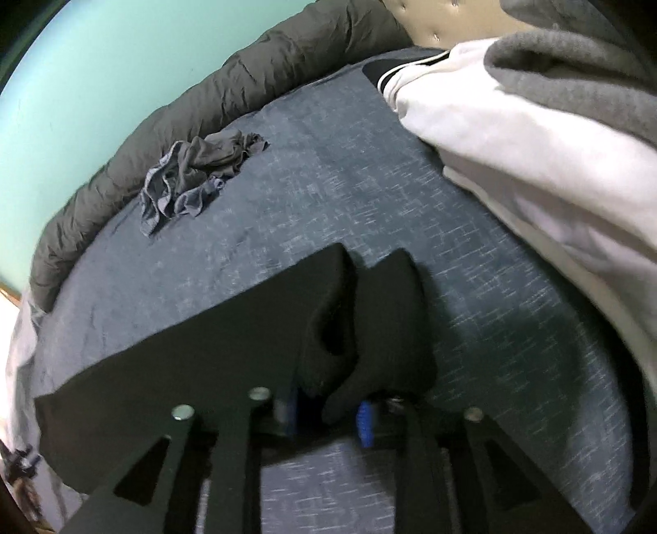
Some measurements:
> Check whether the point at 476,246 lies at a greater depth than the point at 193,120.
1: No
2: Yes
1
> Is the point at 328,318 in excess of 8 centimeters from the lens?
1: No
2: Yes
2
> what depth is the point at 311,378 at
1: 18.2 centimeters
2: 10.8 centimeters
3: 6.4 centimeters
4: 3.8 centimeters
2
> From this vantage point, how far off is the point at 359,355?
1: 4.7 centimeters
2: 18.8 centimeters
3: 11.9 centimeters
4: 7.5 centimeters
3
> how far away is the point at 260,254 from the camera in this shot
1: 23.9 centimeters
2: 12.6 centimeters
1
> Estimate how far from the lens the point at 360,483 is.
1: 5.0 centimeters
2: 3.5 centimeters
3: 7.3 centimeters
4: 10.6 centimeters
4
